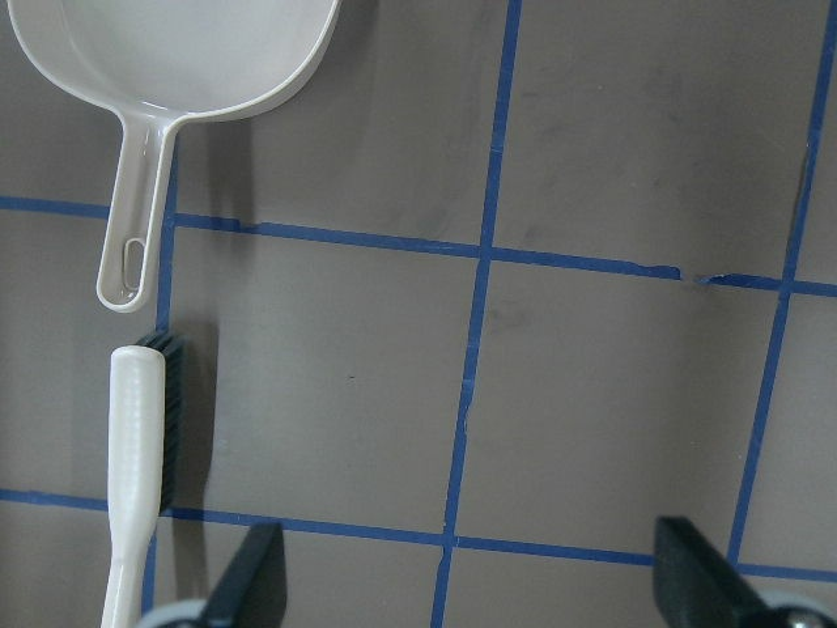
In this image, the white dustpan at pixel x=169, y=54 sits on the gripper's left.
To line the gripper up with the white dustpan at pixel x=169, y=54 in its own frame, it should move 20.0 centimetres to the left and 22.3 centimetres up.
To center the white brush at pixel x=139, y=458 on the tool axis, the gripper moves 21.6 centimetres to the left and 7.1 centimetres down.
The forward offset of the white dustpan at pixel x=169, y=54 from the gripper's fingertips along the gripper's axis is 30.8 centimetres.
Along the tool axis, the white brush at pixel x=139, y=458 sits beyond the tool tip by 26.9 centimetres.
